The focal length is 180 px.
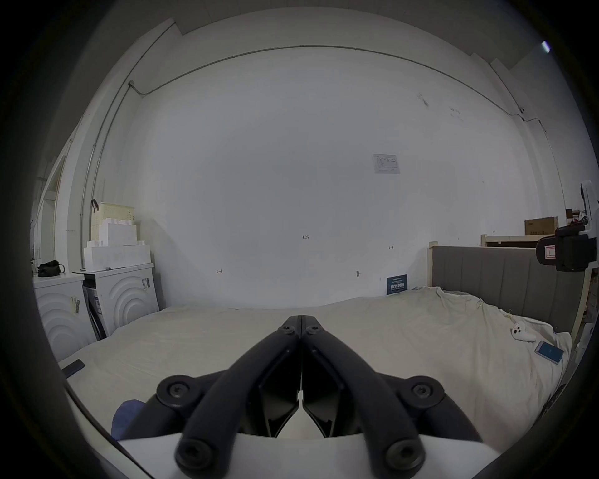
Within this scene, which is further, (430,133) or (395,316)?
(430,133)

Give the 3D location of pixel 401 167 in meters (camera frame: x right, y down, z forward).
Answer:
(0.802, -0.569, 1.170)

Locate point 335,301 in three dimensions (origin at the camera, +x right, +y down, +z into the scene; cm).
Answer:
(24.4, 42.8, 116.5)

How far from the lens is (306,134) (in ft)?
3.90

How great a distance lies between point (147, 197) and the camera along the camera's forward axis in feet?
4.03

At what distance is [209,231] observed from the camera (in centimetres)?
120.0

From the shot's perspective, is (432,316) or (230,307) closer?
(432,316)

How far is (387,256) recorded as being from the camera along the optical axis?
1164mm

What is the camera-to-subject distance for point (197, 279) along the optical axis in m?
1.19

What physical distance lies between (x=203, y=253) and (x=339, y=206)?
104.7 centimetres

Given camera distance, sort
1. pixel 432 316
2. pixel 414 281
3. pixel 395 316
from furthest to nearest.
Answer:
pixel 414 281
pixel 395 316
pixel 432 316

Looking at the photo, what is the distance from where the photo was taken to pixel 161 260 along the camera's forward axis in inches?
47.59

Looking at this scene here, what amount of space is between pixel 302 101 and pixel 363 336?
5.527 feet

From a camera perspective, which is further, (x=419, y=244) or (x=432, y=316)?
(x=419, y=244)

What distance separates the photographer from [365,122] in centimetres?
117.8

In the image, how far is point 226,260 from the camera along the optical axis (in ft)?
3.91

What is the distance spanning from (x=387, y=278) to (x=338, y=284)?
1.227 feet

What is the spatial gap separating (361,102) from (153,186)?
2030mm

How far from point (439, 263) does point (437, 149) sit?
1057mm

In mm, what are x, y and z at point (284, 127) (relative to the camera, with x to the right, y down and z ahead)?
(-117, -876, 1192)

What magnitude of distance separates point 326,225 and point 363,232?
0.884 ft

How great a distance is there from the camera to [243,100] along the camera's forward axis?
3.961 feet

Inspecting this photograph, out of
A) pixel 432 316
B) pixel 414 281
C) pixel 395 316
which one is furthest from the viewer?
pixel 414 281
